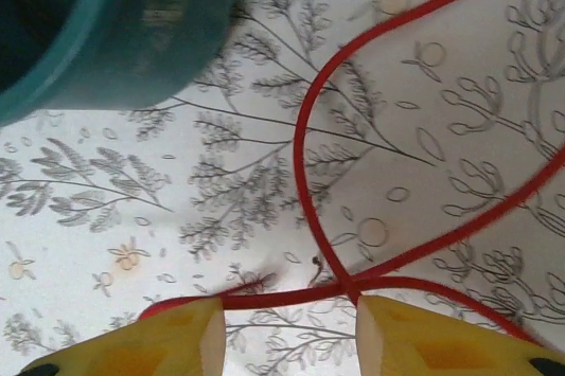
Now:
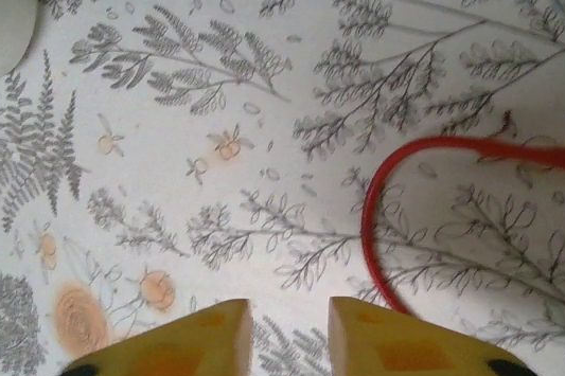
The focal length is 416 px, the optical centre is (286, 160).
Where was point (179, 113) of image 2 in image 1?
[81, 233]
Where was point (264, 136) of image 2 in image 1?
[156, 244]
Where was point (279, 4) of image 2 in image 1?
[152, 129]
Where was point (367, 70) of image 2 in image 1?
[230, 178]
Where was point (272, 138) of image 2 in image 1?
[164, 245]
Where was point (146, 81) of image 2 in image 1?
[48, 206]
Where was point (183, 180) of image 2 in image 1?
[92, 294]
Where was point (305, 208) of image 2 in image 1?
hidden
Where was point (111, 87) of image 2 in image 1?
[17, 215]
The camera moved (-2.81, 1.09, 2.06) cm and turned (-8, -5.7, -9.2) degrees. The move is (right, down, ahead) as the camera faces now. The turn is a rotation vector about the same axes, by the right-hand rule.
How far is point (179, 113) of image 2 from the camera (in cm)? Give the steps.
Same point in image 1: (81, 233)
Lens distortion: small
With the camera's turn undone = (81, 233) rotated by (8, 5.7, 9.2) degrees = (128, 144)
Disparity in x = 128 - 179 = -51 px
Pixels from centre = 128 - 286 = -158 px
Depth = (focal length · move right - pixels from centre · move ahead) / disparity = (416 · (-2.81) - (-158) · 2.06) / (-51) = (-1168.96 - (-325.48)) / (-51) = -843.48 / (-51) = 16.5 cm
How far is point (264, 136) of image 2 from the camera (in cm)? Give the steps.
Same point in image 1: (156, 244)
Lens distortion: small
With the camera's turn undone = (156, 244) rotated by (8, 5.7, 9.2) degrees = (195, 166)
Disparity in x = 195 - 264 = -69 px
Pixels from centre = 195 - 286 = -91 px
Depth = (focal length · move right - pixels from centre · move ahead) / disparity = (416 · (-2.81) - (-91) · 2.06) / (-69) = (-1168.96 - (-187.46)) / (-69) = -981.5 / (-69) = 14.2 cm
